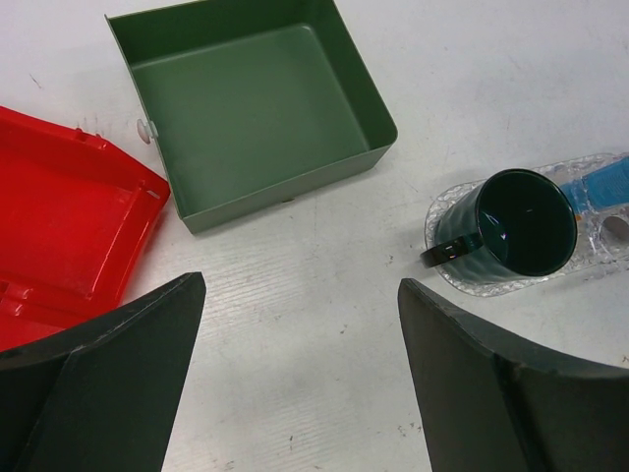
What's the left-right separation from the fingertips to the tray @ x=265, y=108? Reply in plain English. The horizontal offset in the image from the tool tip to the tray @ x=265, y=108 is 4.5 cm left.
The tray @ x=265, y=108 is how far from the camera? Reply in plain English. The estimated depth of the tray @ x=265, y=108 from the camera is 38.2 cm.
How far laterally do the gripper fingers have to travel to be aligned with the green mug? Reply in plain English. With respect to the gripper tips, the lateral displacement of the green mug is 19.3 cm right.
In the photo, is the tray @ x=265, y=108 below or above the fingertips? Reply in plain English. The tray @ x=265, y=108 appears above the fingertips in the photo.
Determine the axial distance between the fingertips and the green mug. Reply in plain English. The axial distance from the jaws to the green mug is 16.5 cm.
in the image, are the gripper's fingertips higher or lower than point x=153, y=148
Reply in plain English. In the image, the gripper's fingertips appear lower than point x=153, y=148.
